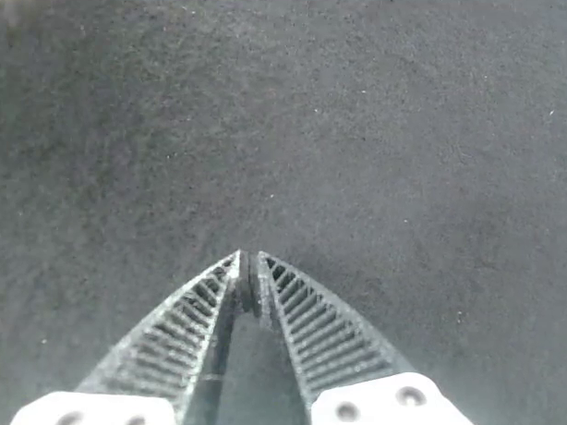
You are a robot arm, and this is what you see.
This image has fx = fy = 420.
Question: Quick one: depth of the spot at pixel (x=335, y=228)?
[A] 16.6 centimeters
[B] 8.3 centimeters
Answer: [A] 16.6 centimeters

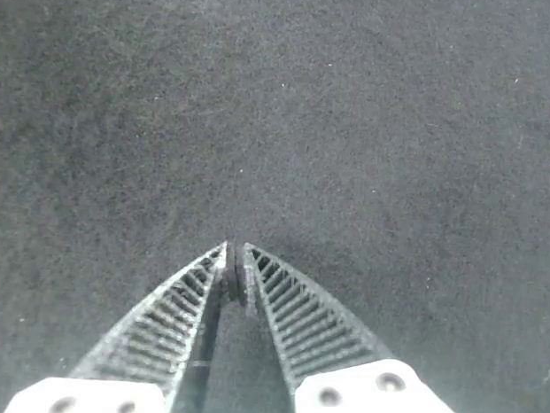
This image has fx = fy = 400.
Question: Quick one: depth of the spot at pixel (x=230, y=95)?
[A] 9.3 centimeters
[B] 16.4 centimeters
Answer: [B] 16.4 centimeters

